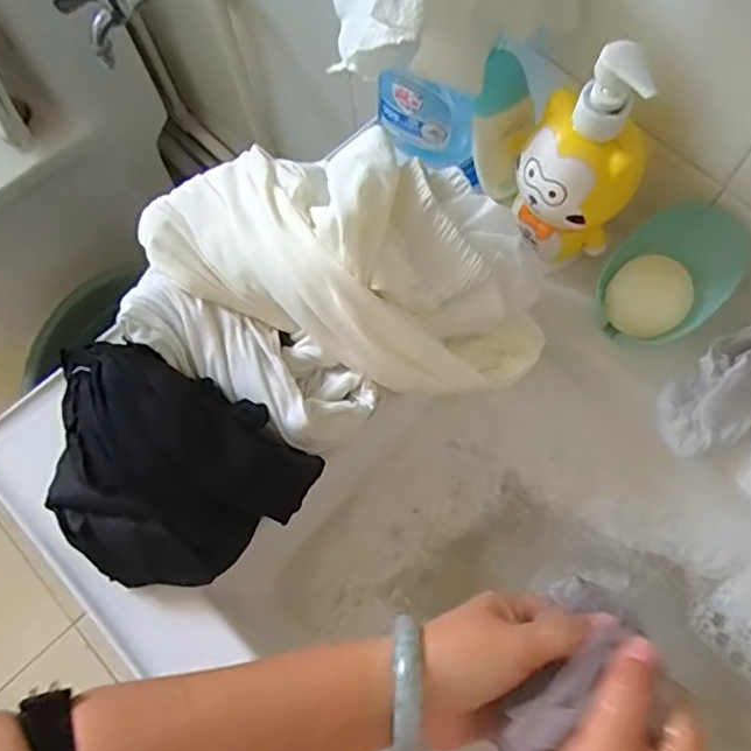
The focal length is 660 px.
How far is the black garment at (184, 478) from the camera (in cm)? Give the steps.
Endpoints: (55, 468), (325, 466)
Physical size ≈ 17.5 cm
Size in pixels = √((325 − 55)² + (468 − 466)²) = 270 px
Distance from the camera = focal length × physical size ÷ size in pixels = 660 × 17.5 ÷ 270 = 42.8 cm
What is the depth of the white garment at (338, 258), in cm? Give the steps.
Endpoints: (154, 199), (523, 375)
Physical size ≈ 26.6 cm
Size in pixels = √((523 − 154)² + (375 − 199)²) = 409 px
Distance from the camera = focal length × physical size ÷ size in pixels = 660 × 26.6 ÷ 409 = 42.9 cm
